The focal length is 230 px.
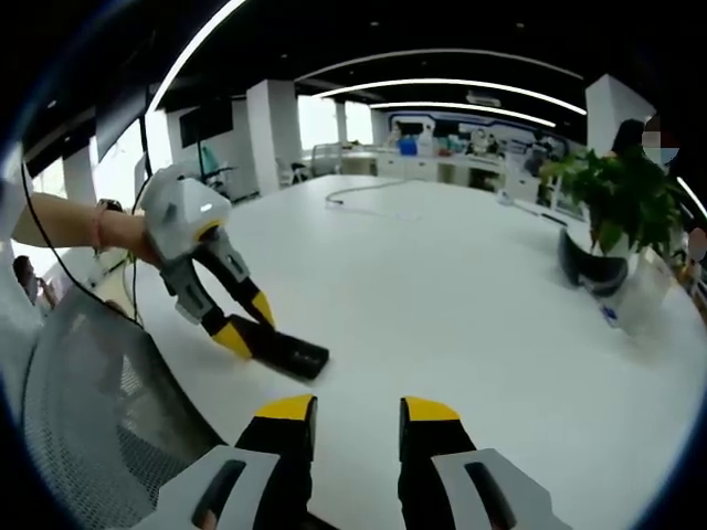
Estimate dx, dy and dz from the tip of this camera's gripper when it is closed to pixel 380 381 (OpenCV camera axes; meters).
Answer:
(0.013, 0.037, 0.078)

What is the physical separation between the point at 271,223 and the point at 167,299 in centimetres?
35.4

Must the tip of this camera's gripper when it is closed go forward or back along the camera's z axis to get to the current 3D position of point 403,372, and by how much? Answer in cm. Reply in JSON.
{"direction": "forward", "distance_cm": 8.4}

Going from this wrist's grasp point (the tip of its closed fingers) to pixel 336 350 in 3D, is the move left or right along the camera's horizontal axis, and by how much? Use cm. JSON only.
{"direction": "left", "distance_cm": 3.0}

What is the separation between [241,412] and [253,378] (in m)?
0.04

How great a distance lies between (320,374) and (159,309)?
33.1cm

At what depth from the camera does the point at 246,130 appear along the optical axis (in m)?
3.06

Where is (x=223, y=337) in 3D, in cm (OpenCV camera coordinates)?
(-13.3, 5.4, 20.6)

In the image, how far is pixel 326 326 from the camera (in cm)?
27.1

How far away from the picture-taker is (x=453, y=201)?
706 millimetres

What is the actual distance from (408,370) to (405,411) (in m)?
0.13

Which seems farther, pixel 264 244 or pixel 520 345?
pixel 264 244

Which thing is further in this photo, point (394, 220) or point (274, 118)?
point (274, 118)

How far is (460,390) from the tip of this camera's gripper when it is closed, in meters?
0.12

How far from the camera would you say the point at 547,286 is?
0.30 meters

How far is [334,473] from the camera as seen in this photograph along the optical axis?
134 millimetres

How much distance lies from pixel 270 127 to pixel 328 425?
142.74 inches

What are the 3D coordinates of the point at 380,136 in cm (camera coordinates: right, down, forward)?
(65.3, -370.7, 497.2)

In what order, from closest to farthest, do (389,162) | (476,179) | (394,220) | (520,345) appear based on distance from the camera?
(520,345) < (394,220) < (389,162) < (476,179)

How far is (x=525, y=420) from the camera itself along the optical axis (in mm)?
144

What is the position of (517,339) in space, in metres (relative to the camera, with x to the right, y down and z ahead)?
(0.196, 0.067, 0.225)

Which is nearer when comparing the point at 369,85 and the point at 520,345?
the point at 520,345

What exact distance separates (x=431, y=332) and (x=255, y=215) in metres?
0.66

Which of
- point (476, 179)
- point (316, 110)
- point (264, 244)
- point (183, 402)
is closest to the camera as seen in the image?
point (183, 402)

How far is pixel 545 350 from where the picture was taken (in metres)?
0.20

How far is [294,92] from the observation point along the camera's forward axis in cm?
267.5

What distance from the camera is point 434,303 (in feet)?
0.97
